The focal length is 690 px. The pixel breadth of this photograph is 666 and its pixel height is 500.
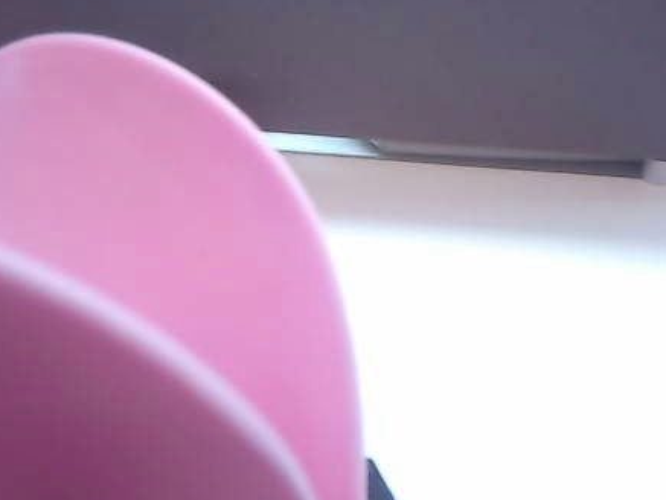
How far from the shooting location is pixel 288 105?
1.785ft

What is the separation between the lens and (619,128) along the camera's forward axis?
1.722 ft

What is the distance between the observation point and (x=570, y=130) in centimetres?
52.9

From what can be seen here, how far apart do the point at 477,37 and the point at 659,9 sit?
4.72 inches

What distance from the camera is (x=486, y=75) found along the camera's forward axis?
0.51 metres

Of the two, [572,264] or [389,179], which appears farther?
[389,179]

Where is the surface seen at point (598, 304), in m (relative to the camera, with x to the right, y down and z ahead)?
(0.159, 0.032, 0.423)

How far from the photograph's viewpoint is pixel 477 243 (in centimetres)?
47.5

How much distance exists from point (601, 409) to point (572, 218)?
188 millimetres

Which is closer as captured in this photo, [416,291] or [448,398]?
[448,398]

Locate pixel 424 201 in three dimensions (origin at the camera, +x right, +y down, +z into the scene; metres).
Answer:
(0.069, -0.036, 0.520)

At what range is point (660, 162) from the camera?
0.54 meters

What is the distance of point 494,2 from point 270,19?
0.16m

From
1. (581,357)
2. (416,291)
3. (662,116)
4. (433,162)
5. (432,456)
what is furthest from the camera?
(433,162)

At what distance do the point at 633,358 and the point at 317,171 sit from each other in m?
0.28

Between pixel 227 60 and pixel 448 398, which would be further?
pixel 227 60

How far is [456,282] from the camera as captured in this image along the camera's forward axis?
0.44 metres

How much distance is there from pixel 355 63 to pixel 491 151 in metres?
0.13

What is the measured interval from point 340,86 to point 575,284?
22.6 cm

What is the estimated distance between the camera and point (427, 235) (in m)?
0.48

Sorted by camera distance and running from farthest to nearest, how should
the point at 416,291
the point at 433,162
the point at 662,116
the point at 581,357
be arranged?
the point at 433,162 > the point at 662,116 > the point at 416,291 > the point at 581,357

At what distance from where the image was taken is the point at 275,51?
51.7 centimetres

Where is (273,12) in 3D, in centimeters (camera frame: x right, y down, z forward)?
(-4.4, -17.4, 50.0)
